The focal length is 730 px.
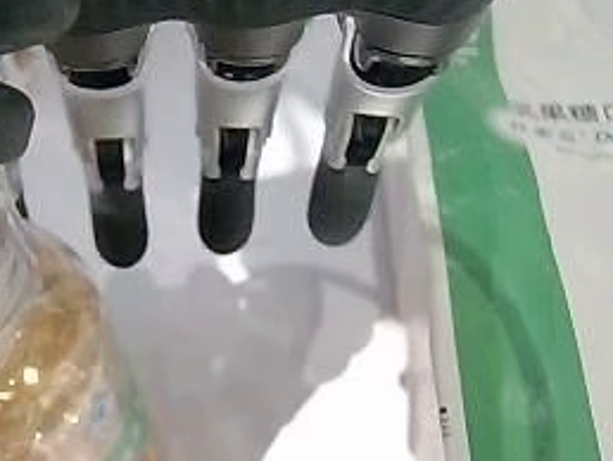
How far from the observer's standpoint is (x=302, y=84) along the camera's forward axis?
0.245 metres

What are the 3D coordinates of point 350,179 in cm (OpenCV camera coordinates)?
(0.7, -0.8, 13.1)

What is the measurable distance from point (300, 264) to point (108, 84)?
86mm

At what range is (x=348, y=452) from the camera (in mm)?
164

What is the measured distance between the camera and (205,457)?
16.2 cm

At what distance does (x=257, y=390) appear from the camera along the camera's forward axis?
17.2 centimetres

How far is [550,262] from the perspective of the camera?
166mm

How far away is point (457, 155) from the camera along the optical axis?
187mm

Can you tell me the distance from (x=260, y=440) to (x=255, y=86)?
8.2 cm

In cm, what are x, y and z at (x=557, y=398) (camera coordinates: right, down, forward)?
(4.7, 3.3, 14.5)

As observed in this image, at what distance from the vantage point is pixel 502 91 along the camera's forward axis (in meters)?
0.203

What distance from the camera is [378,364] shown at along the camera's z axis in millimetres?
180

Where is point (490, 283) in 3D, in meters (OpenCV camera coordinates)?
(0.038, 0.012, 0.161)

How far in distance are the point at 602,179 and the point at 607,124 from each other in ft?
0.063

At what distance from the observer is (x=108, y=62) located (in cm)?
12.2
